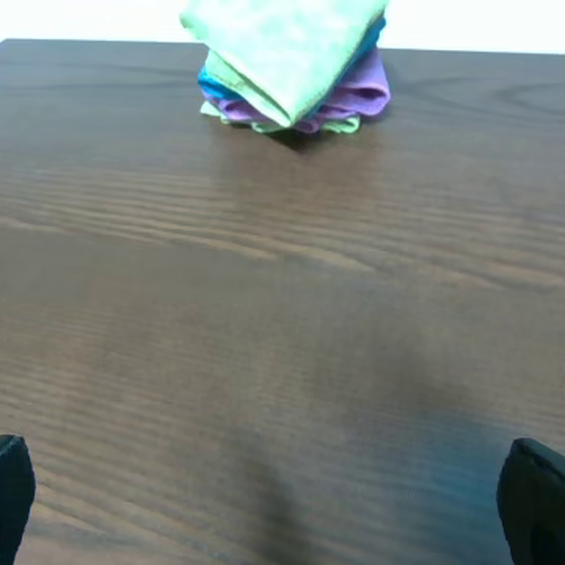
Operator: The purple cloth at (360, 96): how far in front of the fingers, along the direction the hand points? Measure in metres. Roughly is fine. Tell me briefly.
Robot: About 0.38 m along the axis.
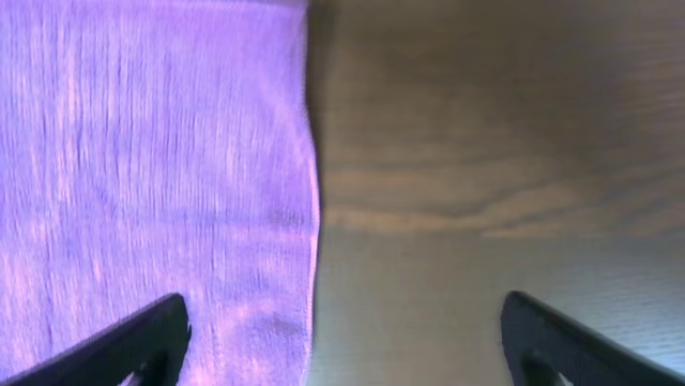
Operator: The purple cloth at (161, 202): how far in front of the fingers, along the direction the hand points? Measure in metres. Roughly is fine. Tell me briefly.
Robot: About 0.13 m along the axis.
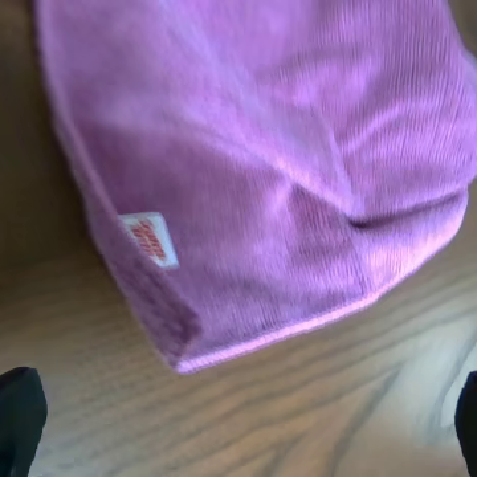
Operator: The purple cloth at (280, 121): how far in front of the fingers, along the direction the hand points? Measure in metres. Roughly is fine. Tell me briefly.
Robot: About 0.13 m along the axis.
